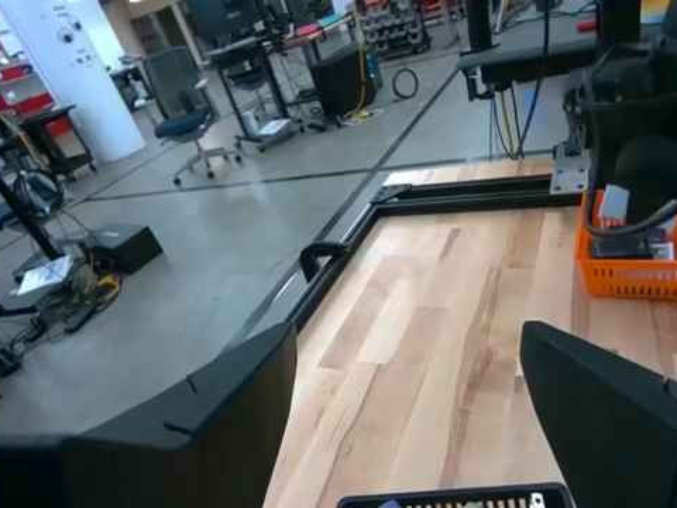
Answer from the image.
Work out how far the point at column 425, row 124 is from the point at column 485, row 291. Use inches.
Around 147.7 in.
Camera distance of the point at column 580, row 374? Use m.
Around 0.078 m.
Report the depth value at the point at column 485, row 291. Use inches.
Around 21.4 in.
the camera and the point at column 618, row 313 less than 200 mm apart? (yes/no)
No.
